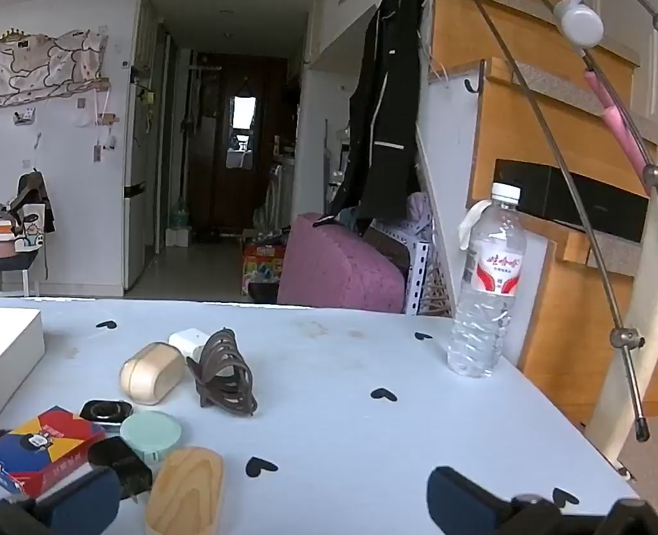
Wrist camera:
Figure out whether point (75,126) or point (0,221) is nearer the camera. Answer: point (0,221)
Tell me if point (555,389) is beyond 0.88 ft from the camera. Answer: yes
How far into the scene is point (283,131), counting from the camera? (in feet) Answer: around 15.0 ft
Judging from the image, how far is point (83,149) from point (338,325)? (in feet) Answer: around 8.3 ft
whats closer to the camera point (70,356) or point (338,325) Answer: point (70,356)
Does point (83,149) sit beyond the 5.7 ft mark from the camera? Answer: yes
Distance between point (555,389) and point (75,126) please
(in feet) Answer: around 9.3 ft
